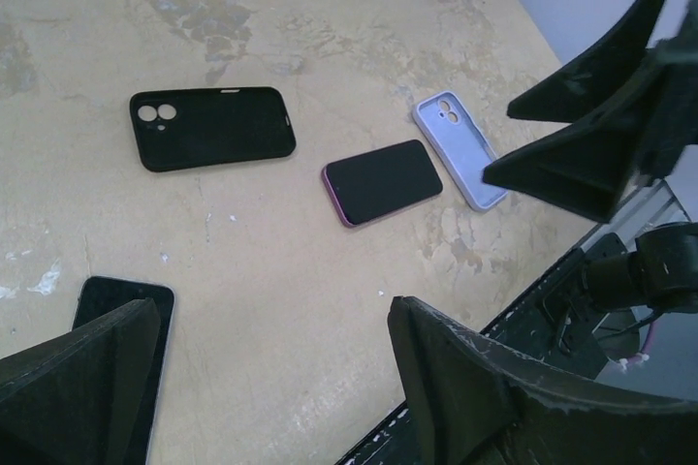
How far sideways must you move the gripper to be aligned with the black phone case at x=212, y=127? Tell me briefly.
About 7.2 centimeters to the left.
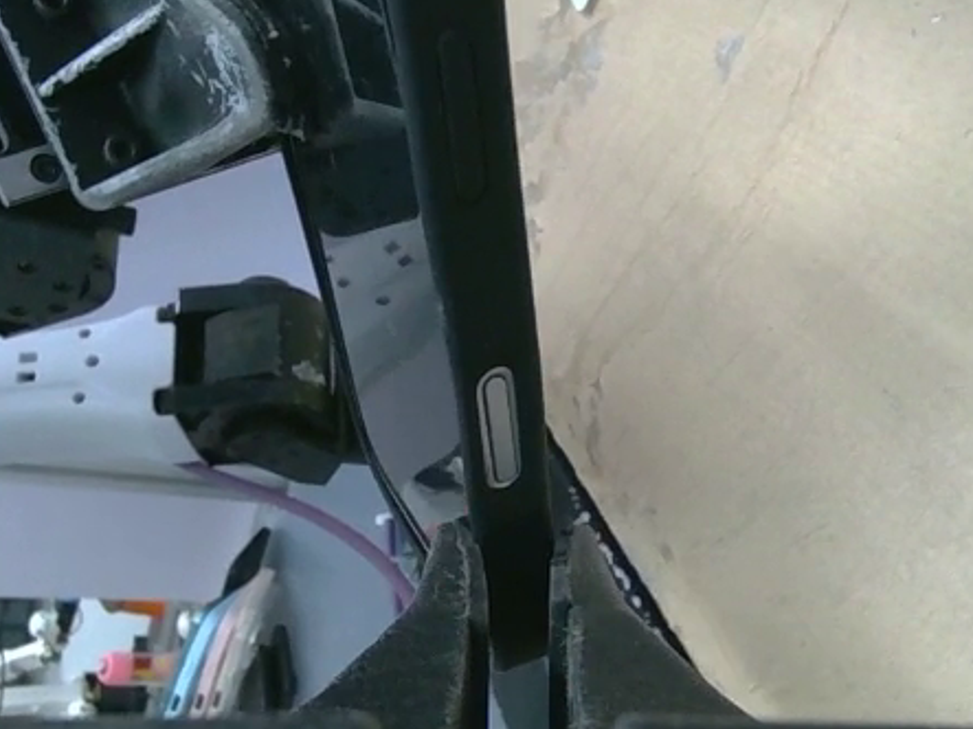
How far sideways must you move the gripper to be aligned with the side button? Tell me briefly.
About 0.2 centimeters to the left.
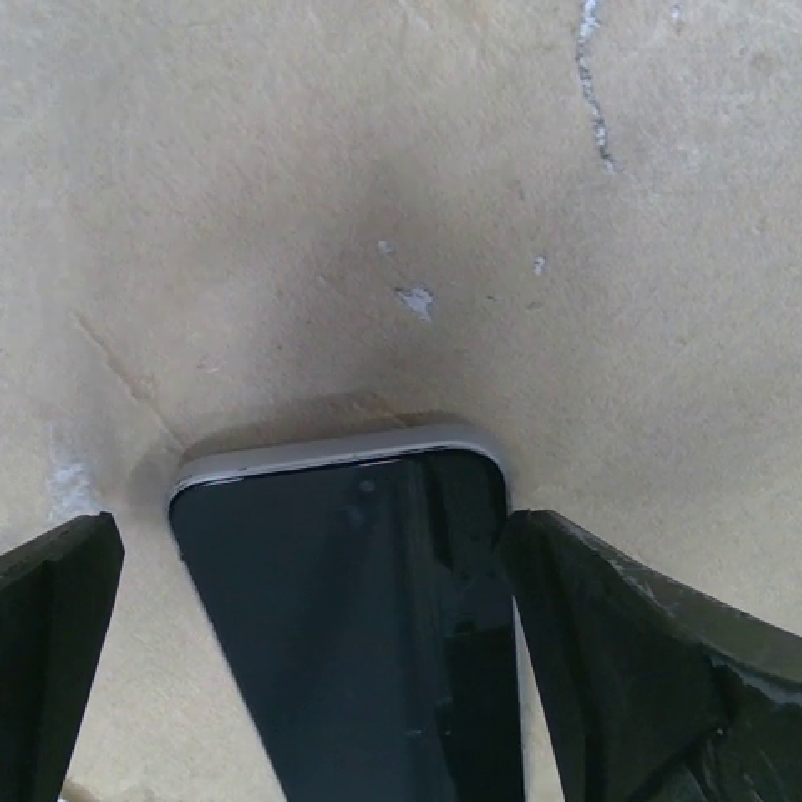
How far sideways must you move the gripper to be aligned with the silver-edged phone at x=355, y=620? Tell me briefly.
About 0.8 centimeters to the right.
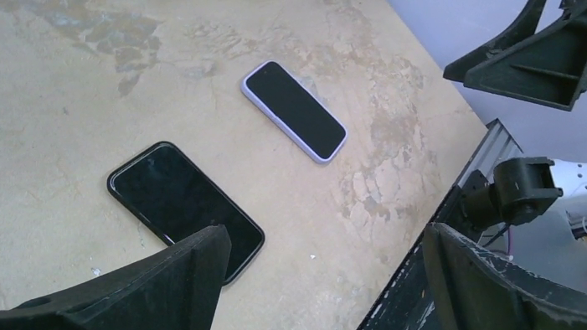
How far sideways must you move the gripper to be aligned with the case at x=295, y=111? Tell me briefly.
About 5.9 centimeters to the left.
